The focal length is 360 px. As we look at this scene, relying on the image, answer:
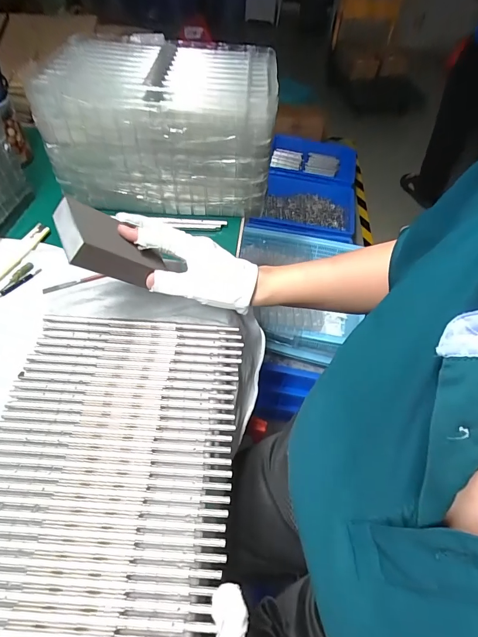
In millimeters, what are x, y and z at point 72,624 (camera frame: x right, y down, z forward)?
(-114, 209, 247)

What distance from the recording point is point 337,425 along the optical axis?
0.778 ft

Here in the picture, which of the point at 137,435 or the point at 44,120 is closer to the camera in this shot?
the point at 137,435

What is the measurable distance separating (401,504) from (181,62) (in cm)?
55.7

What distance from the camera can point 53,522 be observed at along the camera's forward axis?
282 millimetres

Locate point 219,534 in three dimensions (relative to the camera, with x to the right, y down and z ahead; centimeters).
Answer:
(-1.5, 17.0, 28.4)

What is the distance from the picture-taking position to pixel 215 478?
30.9 centimetres

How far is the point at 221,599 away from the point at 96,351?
243 millimetres

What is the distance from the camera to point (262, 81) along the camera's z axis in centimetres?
43.1

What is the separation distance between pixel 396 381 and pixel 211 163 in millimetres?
351

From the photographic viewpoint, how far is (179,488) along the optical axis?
0.990ft

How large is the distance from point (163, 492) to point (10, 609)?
0.122m

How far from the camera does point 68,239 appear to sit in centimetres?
29.6

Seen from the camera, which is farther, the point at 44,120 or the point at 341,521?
the point at 44,120

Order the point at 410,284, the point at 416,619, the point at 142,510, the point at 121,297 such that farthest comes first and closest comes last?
the point at 121,297 → the point at 142,510 → the point at 410,284 → the point at 416,619

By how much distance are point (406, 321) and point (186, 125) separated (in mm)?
334

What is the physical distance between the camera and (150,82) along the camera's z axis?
39.3 centimetres

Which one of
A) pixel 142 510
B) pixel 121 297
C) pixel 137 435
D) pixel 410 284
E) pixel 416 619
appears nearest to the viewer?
pixel 416 619

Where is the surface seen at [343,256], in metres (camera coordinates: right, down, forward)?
(0.116, -0.069, 0.401)

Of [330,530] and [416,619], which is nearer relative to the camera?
[416,619]

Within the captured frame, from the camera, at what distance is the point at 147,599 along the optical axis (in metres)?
0.258

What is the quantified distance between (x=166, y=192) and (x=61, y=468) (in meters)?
0.344

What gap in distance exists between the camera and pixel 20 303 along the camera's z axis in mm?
404
